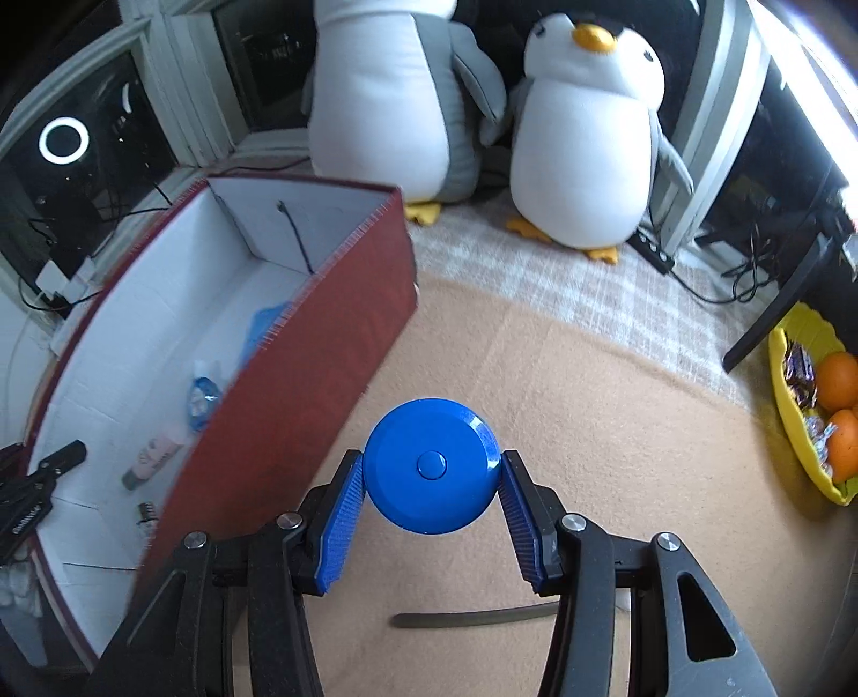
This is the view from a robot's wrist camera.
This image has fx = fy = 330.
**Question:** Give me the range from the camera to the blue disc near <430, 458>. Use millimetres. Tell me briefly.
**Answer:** The camera is 109 mm from the blue disc near <430, 458>.

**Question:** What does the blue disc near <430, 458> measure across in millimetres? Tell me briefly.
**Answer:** 47 mm

